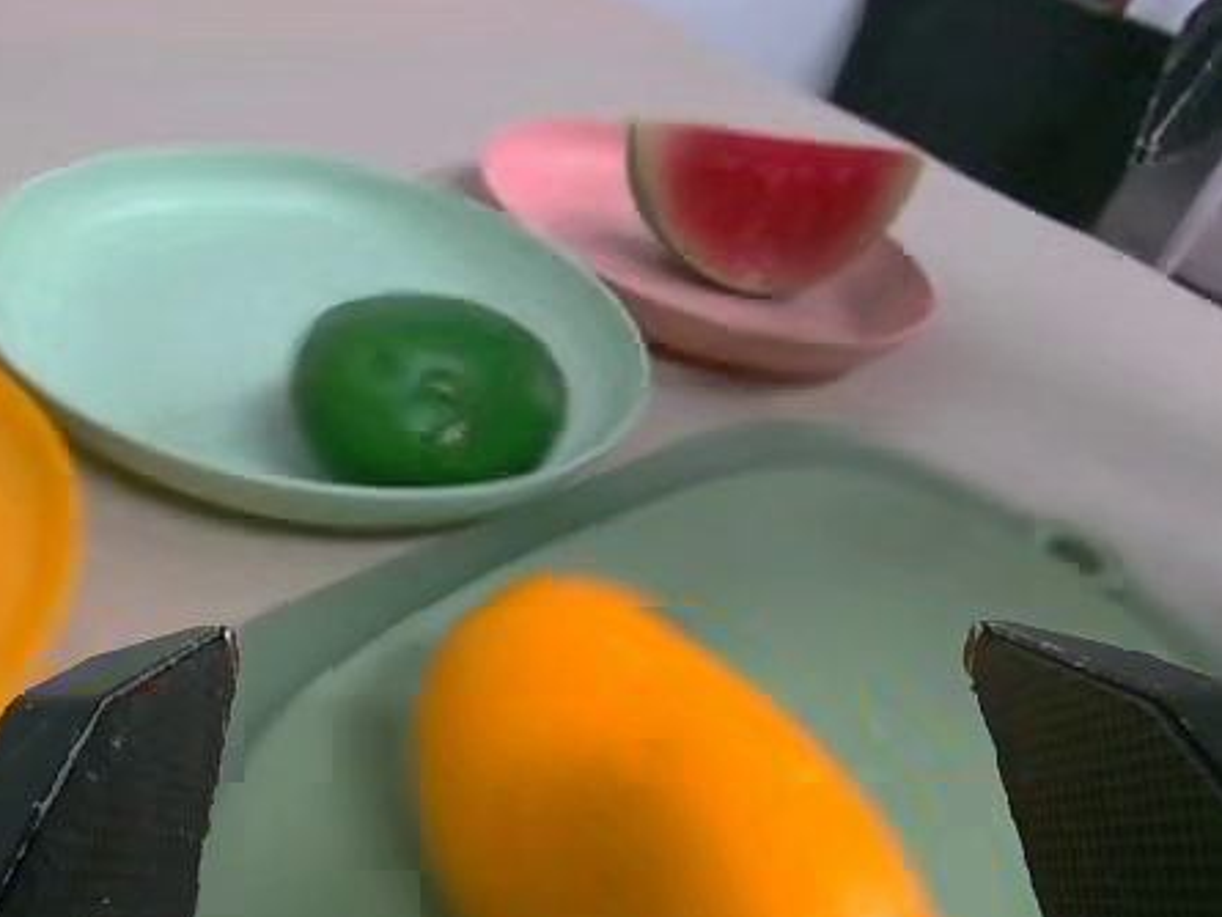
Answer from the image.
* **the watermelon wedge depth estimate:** 38.0cm
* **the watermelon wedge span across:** 5.8cm
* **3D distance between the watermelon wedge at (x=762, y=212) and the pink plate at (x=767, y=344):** 4.8cm
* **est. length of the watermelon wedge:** 9.3cm
